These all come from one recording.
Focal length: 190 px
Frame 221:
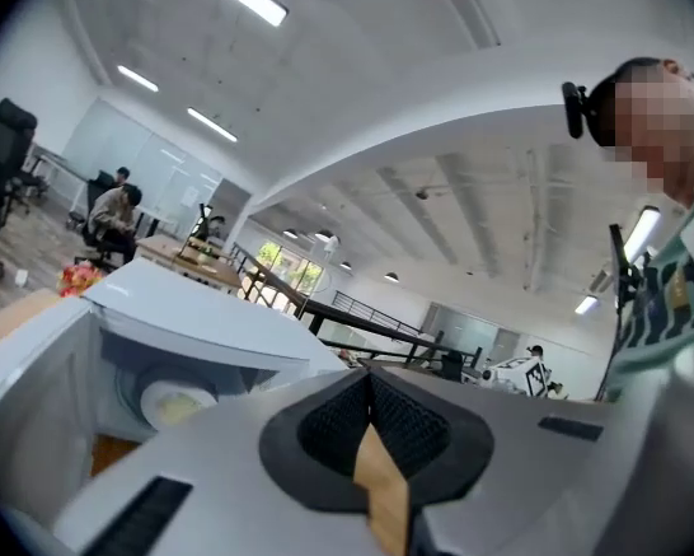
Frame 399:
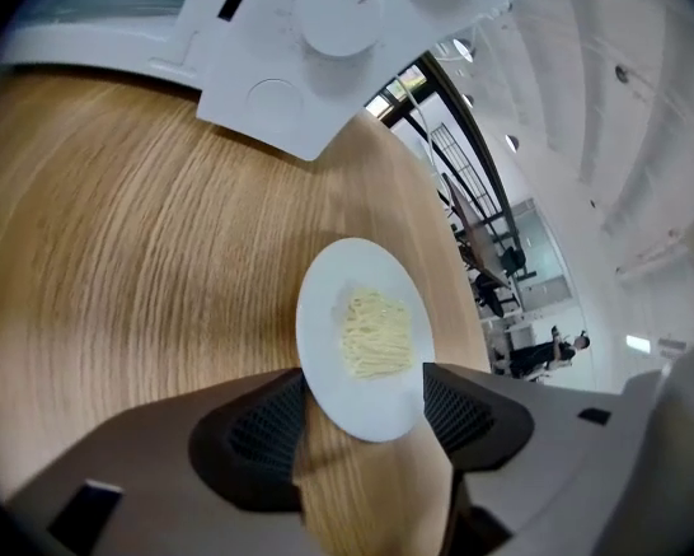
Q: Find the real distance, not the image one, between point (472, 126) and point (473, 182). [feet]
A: approximately 18.6ft
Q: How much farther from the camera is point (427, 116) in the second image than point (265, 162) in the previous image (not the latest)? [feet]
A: 2.5ft
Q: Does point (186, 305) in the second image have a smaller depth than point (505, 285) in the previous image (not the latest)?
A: yes
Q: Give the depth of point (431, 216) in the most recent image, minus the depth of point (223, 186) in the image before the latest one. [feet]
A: -12.7ft
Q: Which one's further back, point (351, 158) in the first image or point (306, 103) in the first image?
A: point (306, 103) in the first image
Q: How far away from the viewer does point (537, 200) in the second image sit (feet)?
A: approximately 11.3ft
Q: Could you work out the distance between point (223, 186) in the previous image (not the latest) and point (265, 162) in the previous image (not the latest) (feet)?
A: approximately 4.2ft
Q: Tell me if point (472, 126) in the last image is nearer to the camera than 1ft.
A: no
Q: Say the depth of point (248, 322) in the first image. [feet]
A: approximately 1.2ft
